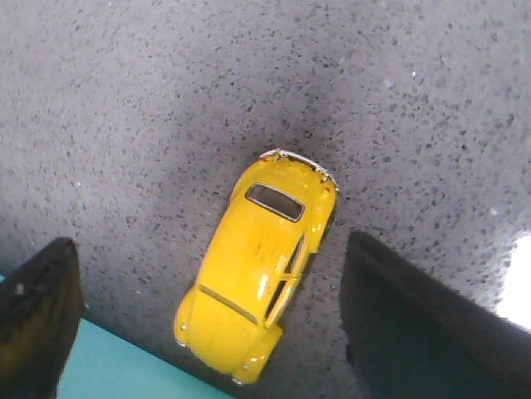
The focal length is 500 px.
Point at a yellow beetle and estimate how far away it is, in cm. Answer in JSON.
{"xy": [274, 223], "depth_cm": 21.3}
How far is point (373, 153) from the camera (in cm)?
23.6
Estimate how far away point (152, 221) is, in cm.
26.9
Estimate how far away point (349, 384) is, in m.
0.228
